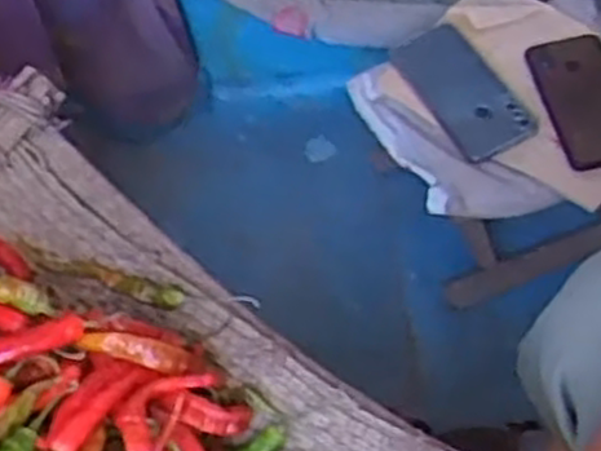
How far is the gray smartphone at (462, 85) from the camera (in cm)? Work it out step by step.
Edges: (419, 36), (507, 149)
Real size across the line of sight ≈ 14.1 cm
Size in the image = √((507 - 419)² + (149 - 36)²) = 143 px
Focal length ≈ 960 px
Distance = focal length × real size / size in the image = 960 × 14.1 / 143 = 94.7 cm
